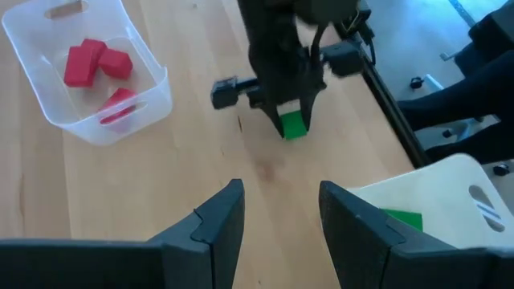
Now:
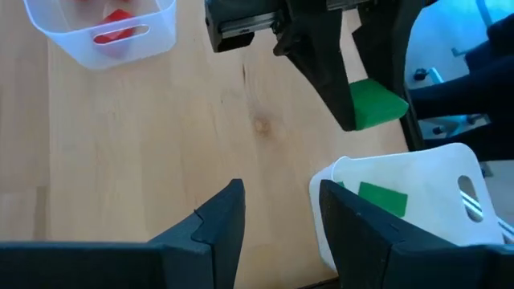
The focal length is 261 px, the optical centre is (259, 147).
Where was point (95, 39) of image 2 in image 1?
[101, 121]
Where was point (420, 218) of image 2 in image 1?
[441, 235]
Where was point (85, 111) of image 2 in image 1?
[99, 185]
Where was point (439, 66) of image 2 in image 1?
[432, 72]
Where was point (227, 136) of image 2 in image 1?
hidden
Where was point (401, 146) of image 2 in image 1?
[407, 166]
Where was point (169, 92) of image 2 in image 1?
[173, 154]
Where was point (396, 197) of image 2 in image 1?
[410, 216]
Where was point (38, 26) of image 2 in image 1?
[53, 121]
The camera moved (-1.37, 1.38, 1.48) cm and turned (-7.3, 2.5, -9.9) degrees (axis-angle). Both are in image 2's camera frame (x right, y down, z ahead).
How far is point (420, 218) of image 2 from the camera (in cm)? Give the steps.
Same point in image 1: (441, 235)
Lens distortion: small
Corrected for the turn = (441, 235) rotated by (7.3, -2.5, 9.9) degrees = (404, 224)
Disparity in x = 404 - 420 = -16 px
Pixels from centre = 404 - 259 = 145 px
Depth = (focal length * move right - pixels from centre * move ahead) / disparity = (261 * (-1.37) - 145 * 1.48) / (-16) = (-357.57 - 214.6) / (-16) = -572.17 / (-16) = 35.8 cm
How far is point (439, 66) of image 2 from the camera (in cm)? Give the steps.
Same point in image 1: (432, 72)
Lens distortion: small
Corrected for the turn = (432, 72) rotated by (7.3, -2.5, 9.9) degrees = (435, 68)
Disparity in x = 435 - 439 = -4 px, too small to triangulate
Depth ~ 153.7 cm
